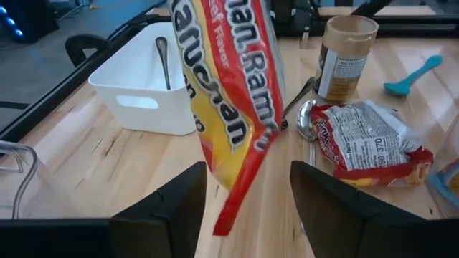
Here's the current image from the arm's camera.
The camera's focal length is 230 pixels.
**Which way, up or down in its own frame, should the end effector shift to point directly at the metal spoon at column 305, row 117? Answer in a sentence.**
Move down.

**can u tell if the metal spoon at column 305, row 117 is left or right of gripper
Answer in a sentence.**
For the metal spoon at column 305, row 117, it's right.

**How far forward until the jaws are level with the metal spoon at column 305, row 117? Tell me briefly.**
Something like 0.198m.

